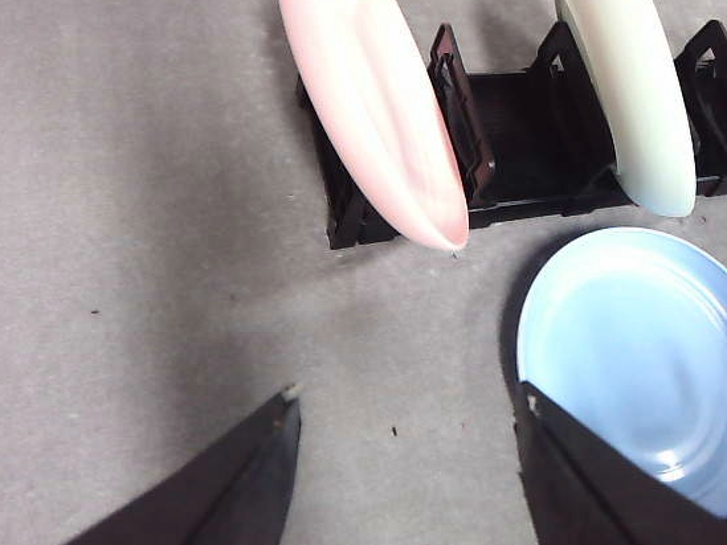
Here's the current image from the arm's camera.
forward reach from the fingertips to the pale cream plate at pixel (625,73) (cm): 20.9
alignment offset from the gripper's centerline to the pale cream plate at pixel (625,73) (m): 0.107 right and 0.052 up
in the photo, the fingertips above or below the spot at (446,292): below
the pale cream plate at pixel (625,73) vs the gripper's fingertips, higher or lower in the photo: higher
